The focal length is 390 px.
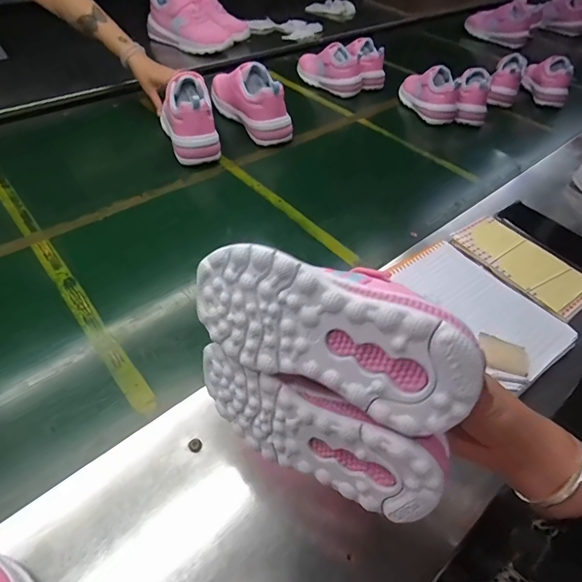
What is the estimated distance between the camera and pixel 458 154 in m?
0.941

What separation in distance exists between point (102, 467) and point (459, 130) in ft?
3.169

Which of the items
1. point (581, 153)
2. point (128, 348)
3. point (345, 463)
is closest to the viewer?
point (345, 463)

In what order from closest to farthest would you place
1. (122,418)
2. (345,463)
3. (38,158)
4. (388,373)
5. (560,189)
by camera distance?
(388,373) < (345,463) < (122,418) < (560,189) < (38,158)

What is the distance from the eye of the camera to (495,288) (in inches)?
21.61

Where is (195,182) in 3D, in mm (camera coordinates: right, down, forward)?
(-172, -195, 711)

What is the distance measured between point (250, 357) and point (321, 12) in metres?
1.457

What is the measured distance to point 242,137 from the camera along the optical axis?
92.5 cm

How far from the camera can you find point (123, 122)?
37.88 inches

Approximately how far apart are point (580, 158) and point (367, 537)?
0.898 meters

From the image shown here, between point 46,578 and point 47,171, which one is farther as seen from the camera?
point 47,171

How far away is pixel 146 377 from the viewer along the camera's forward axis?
1.498 feet

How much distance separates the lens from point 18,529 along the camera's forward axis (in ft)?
1.073

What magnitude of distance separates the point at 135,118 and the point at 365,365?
95.9 centimetres

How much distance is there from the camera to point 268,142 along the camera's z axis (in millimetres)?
796

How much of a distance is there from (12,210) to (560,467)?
77.0 centimetres

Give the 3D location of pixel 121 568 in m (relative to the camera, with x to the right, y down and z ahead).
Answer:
(-0.135, 0.221, 0.314)

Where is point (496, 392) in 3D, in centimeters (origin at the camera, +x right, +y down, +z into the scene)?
(14.2, 7.0, 27.3)

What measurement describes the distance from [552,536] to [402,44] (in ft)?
4.638

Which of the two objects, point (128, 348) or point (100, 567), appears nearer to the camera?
point (100, 567)

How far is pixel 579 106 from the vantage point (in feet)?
3.361

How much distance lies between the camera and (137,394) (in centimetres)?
44.2
